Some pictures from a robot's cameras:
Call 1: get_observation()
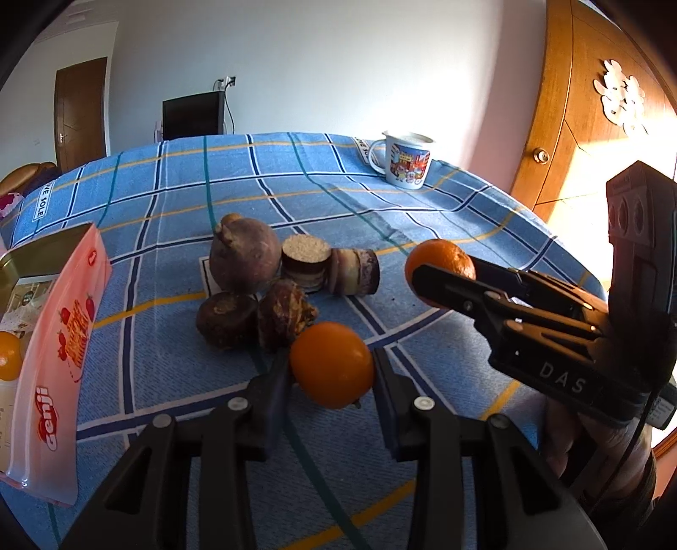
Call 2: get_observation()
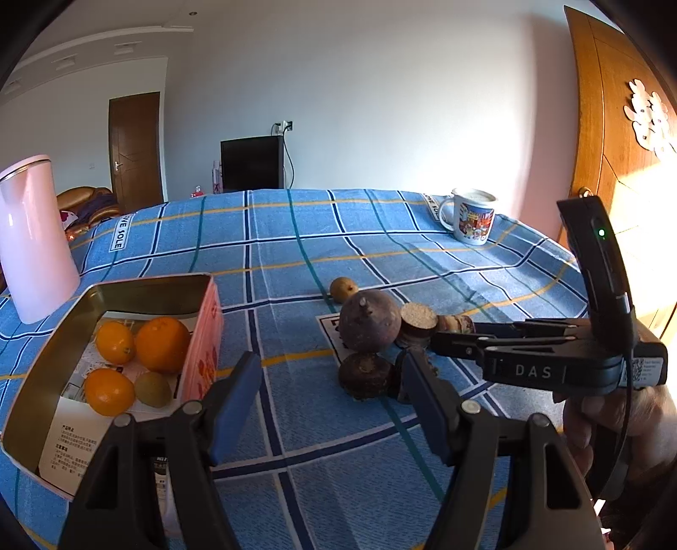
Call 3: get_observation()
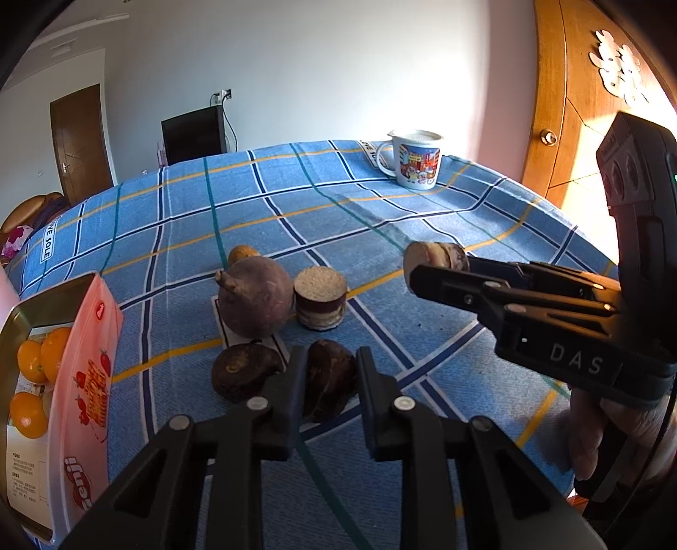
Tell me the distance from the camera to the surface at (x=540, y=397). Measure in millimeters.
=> 118 mm.
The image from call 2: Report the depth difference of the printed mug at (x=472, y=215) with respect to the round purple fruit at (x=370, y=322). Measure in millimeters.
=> 237 mm.
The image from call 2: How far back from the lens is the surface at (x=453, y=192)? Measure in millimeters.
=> 428 mm.
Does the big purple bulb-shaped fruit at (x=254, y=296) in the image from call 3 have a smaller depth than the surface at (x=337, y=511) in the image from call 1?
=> No.
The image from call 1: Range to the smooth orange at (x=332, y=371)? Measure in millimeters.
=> 97 mm.
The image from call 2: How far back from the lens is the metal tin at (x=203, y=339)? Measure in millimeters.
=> 153 mm.
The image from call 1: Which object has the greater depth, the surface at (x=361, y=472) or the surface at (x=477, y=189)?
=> The surface at (x=477, y=189).
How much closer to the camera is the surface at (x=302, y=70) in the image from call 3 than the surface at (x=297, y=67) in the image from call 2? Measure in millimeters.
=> 273 mm.
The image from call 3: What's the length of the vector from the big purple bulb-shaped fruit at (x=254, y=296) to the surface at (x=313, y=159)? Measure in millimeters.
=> 351 mm.
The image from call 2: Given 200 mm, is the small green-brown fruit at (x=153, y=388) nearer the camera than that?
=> Yes.
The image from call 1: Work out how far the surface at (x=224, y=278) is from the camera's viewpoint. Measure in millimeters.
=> 147 mm.
